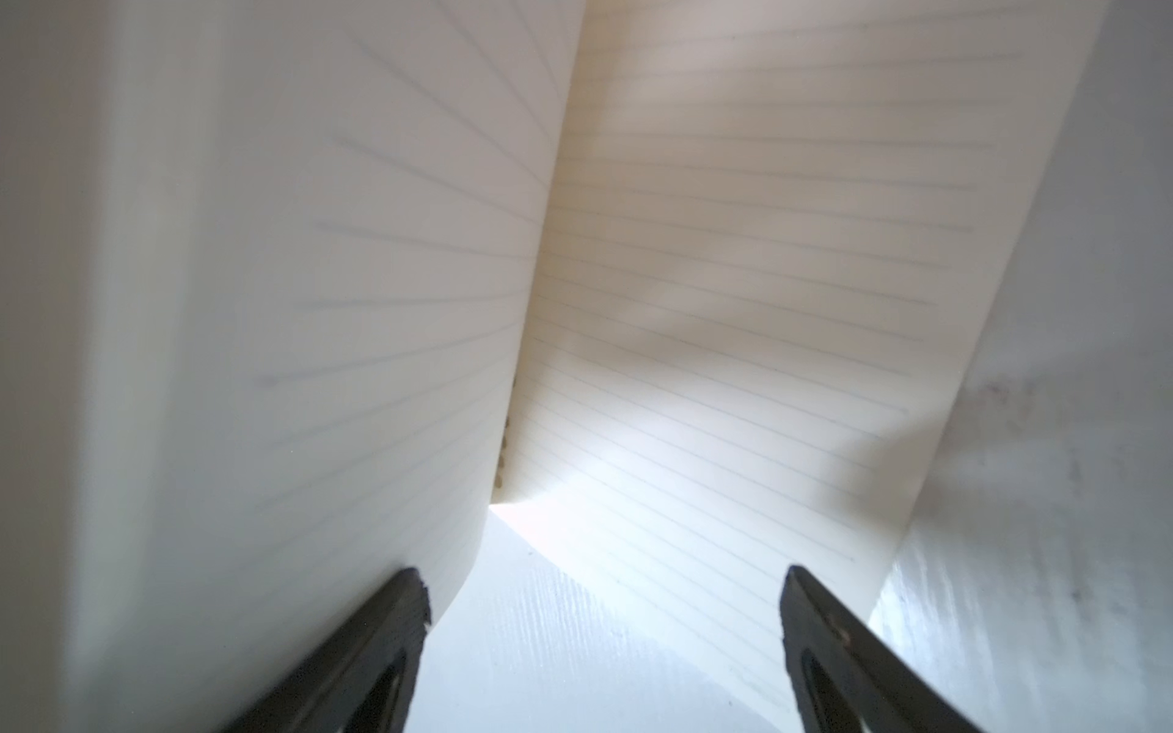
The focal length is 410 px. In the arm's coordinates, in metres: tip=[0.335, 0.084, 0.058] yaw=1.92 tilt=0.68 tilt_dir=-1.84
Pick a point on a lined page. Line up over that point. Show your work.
Lined page: at (804, 154)
Spot straight below the gripper: (676, 513)
Gap right in the picture ~ 0.034 m
Gap up in the picture ~ 0.100 m
Picture right, in the arm's axes = (cos(yaw), sin(yaw)) = (cos(1.92), sin(1.92)) = (-0.342, 0.940)
Picture up, in the arm's axes = (-sin(yaw), cos(yaw)) = (-0.940, -0.342)
Move = gap right * picture right + gap up * picture up = 0.034 * (-0.342, 0.940) + 0.100 * (-0.940, -0.342) = (-0.106, -0.002) m
Target = tip + move = (0.335, 0.084) + (-0.106, -0.002) = (0.229, 0.082) m
Length of the move = sqrt((-0.106)**2 + (-0.002)**2) = 0.106 m
Lined up before the move (within 0.02 m)? 0.106 >= 0.02, so no
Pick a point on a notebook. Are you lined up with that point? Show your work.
Notebook: at (654, 227)
Spot straight below the gripper: (676, 513)
Gap right in the picture ~ -0.007 m
Gap up in the picture ~ 0.088 m
Picture right, in the arm's axes = (cos(yaw), sin(yaw)) = (cos(1.92), sin(1.92)) = (-0.342, 0.940)
Picture up, in the arm's axes = (-sin(yaw), cos(yaw)) = (-0.940, -0.342)
Move = gap right * picture right + gap up * picture up = -0.007 * (-0.342, 0.940) + 0.088 * (-0.940, -0.342) = (-0.080, -0.037) m
Target = tip + move = (0.335, 0.084) + (-0.080, -0.037) = (0.255, 0.047) m
Length of the move = sqrt((-0.080)**2 + (-0.037)**2) = 0.088 m
Lined up (within 0.02 m)? 0.088 >= 0.02, so no
